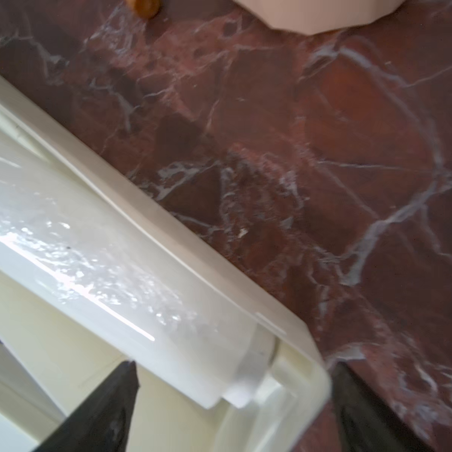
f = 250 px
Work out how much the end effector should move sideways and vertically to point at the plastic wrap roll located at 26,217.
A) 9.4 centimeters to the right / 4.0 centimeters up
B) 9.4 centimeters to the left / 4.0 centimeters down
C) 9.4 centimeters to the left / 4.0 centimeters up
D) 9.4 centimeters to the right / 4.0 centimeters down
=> C
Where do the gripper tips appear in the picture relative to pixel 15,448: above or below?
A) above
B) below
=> A
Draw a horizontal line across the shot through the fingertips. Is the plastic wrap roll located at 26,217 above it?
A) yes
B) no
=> A
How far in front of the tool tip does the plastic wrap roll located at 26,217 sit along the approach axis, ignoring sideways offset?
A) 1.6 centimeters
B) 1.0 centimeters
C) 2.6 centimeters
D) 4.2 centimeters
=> D
